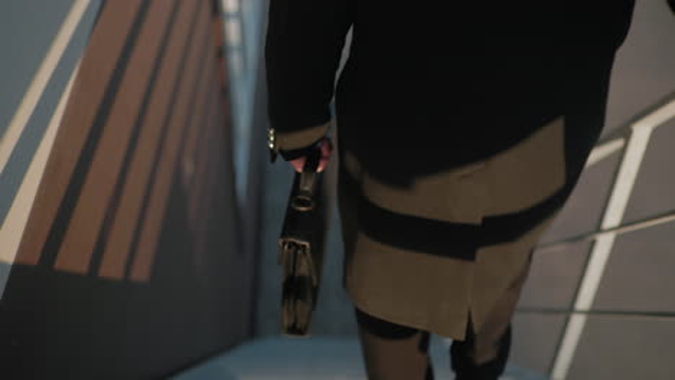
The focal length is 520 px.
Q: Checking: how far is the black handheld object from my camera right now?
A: 88.3 centimeters
